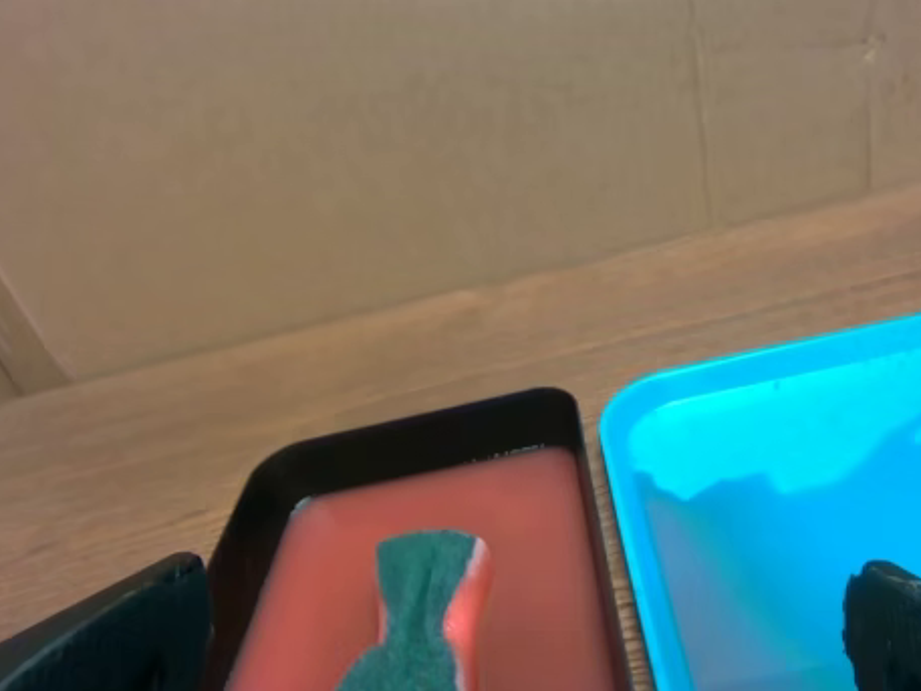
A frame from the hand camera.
**Sideways move to line up with the sponge located at 410,679, please. Roughly is fine. Say it as you would aloud.**
Left: four centimetres.

**Estimate depth: the sponge located at 410,679. Roughly is fine. Say it as you would aloud.**
Twenty-four centimetres.

**To get the sponge located at 410,679 straight ahead of the gripper, up or down in its camera view?**
Down.

